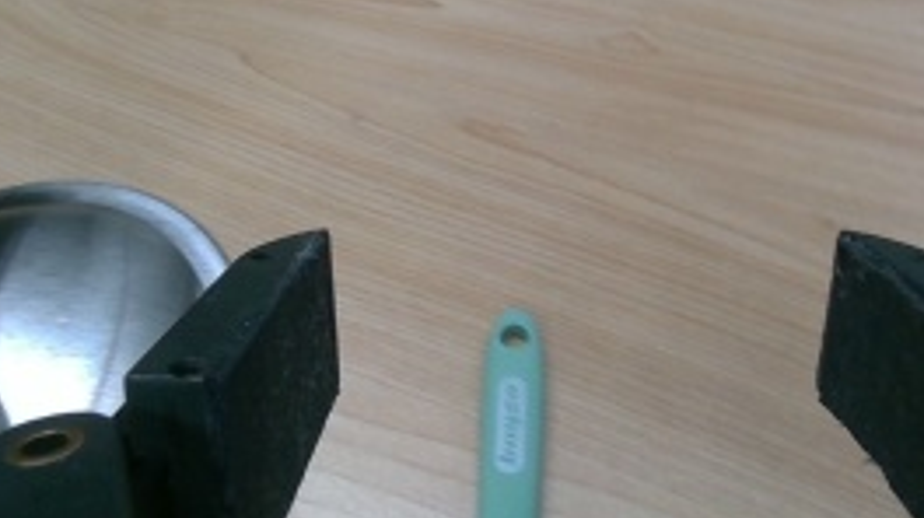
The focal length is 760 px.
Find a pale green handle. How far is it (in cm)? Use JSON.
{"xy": [509, 495], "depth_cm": 17.5}
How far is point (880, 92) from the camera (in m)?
0.26
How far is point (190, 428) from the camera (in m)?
0.07
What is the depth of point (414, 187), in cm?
23.8
